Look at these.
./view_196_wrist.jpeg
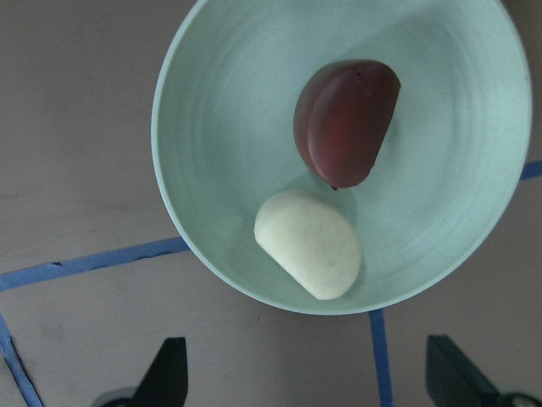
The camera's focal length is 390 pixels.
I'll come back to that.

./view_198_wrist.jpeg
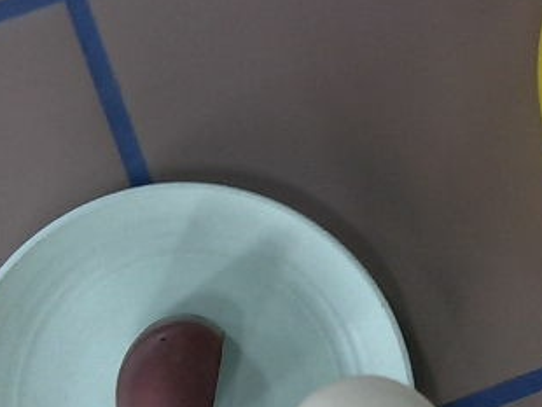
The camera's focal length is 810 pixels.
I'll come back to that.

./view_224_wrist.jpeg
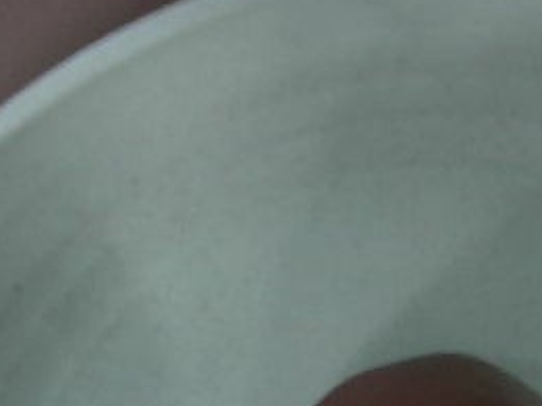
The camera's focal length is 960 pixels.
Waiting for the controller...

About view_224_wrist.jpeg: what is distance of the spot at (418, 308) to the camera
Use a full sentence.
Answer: The spot at (418, 308) lies at roughly 146mm from the camera.
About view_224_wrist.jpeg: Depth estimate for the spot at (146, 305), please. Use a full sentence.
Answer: The spot at (146, 305) is at a depth of 143mm.
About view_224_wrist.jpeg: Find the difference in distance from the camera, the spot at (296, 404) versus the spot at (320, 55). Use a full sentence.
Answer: Subtracting the depth of the spot at (320, 55) from that of the spot at (296, 404) gives 21mm.
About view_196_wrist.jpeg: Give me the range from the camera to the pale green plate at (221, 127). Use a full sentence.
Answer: The pale green plate at (221, 127) sits 213mm from the camera.
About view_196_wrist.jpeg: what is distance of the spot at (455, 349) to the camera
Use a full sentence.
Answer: The spot at (455, 349) lies at roughly 132mm from the camera.
